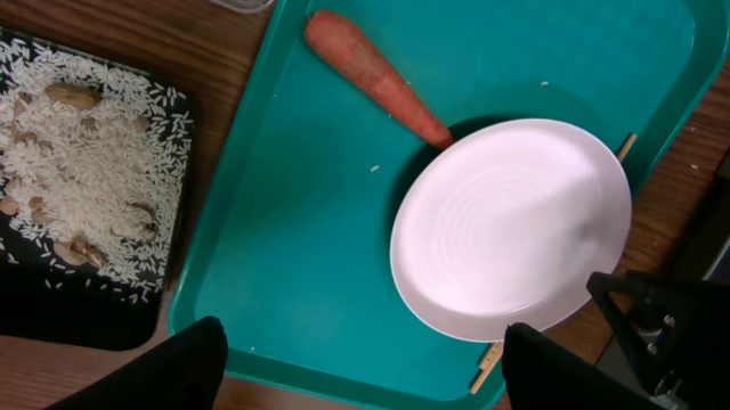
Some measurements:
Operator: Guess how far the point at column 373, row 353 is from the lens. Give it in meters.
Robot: Its depth is about 0.330 m.
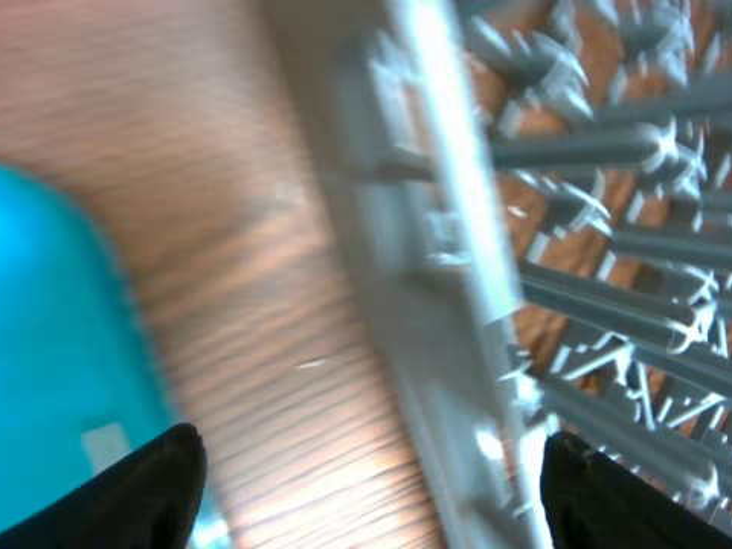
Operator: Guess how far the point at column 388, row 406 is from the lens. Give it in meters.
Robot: Its depth is about 0.215 m.
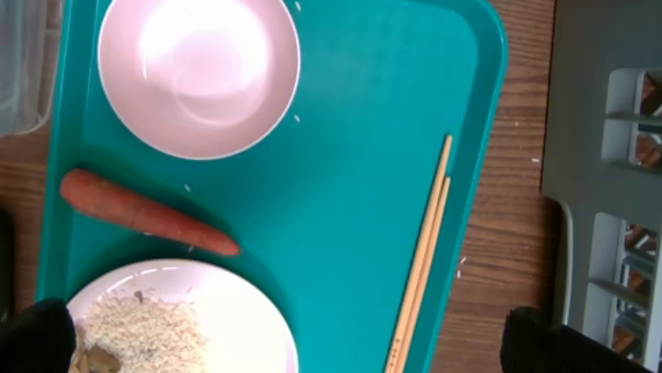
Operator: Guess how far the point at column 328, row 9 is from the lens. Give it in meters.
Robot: Its depth is about 0.312 m.
